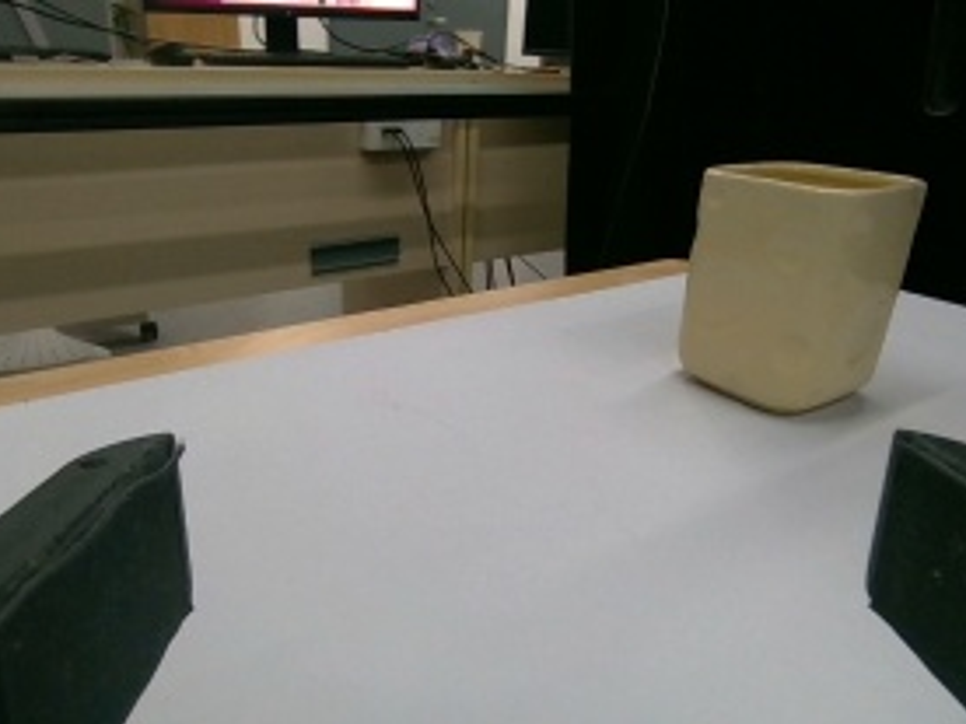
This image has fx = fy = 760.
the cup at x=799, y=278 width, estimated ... 9.6 centimeters
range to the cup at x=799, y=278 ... 34.2 centimeters
